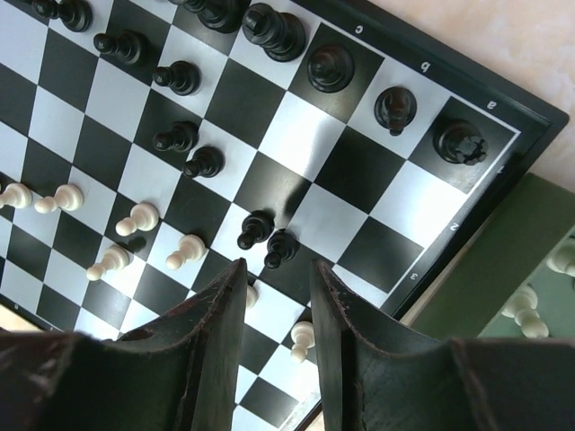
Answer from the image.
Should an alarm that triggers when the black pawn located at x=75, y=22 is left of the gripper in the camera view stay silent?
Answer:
no
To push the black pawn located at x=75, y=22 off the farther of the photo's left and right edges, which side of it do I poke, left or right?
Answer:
left
